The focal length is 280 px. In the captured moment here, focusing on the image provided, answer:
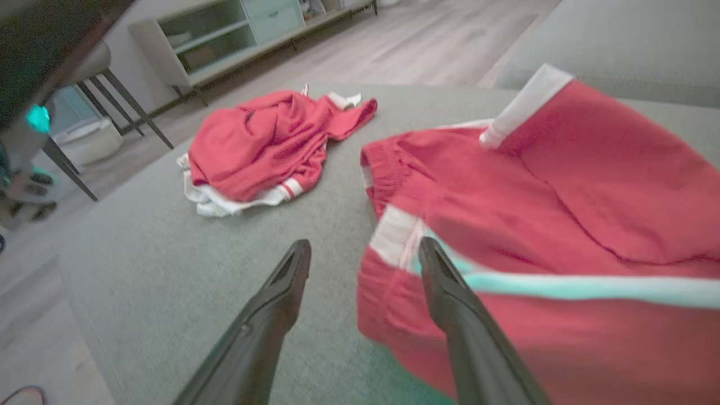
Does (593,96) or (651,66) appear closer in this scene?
(593,96)

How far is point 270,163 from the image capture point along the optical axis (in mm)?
257

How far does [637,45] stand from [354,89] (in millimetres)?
429

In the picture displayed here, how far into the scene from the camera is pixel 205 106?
1753 millimetres

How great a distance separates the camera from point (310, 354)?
0.535ft

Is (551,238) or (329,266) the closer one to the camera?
(551,238)

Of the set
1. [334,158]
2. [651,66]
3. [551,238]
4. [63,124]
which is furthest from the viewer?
[63,124]

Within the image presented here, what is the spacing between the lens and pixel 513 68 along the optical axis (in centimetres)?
48.2

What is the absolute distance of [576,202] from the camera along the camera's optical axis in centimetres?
16.8

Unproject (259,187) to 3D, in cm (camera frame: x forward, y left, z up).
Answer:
(25.0, 9.1, 3.4)

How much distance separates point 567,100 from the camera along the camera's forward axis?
0.160m

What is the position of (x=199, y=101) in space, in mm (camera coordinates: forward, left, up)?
(1848, 1091, 837)

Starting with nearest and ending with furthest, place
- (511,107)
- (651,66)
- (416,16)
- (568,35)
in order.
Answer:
(511,107), (651,66), (568,35), (416,16)

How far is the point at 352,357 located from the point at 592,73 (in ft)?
1.751

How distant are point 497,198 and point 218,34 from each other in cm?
207.4

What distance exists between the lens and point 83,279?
0.270 m

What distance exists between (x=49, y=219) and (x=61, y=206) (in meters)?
0.093

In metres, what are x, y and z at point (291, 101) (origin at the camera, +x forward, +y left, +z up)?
(0.318, 0.080, 0.142)

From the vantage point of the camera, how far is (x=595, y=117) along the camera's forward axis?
16.0 centimetres

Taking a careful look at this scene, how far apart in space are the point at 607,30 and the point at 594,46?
0.061m

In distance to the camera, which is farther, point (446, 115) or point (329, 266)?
point (446, 115)

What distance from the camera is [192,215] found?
0.286 metres

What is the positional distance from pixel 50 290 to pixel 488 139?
1.300 meters
